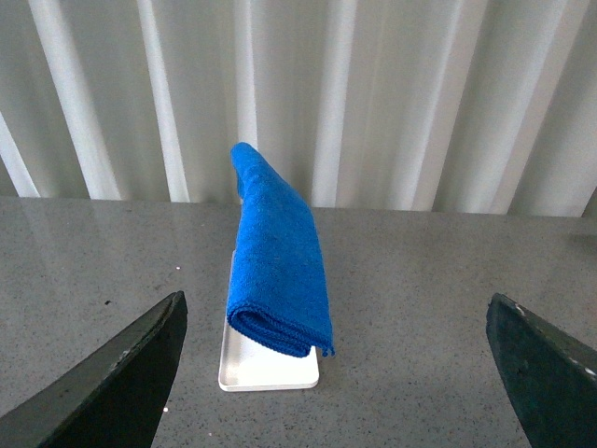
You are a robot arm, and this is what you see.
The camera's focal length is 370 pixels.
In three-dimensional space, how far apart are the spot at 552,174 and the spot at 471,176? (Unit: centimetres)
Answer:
about 16.3 centimeters
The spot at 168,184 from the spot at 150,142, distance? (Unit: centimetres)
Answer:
about 8.8 centimeters
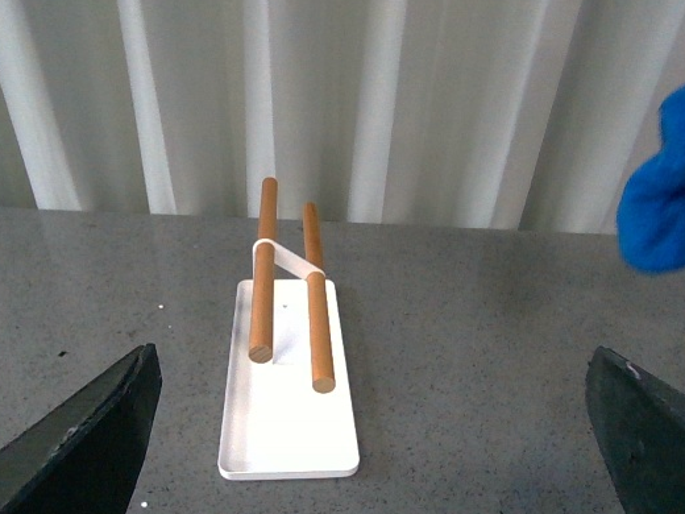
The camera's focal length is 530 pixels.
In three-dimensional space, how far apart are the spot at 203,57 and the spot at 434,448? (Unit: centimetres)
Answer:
about 51.5 centimeters
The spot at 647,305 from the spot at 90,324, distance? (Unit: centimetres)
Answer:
about 61.0 centimeters
